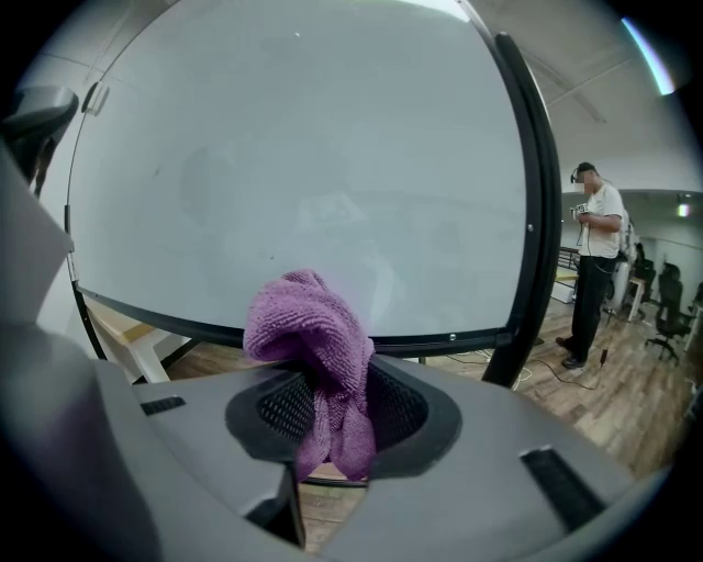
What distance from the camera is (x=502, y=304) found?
0.346 feet

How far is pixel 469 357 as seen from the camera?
1038mm

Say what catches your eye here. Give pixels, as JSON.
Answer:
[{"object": "small fuzzy purple cloth", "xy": [312, 330]}]

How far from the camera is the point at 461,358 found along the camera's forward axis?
103.1 centimetres
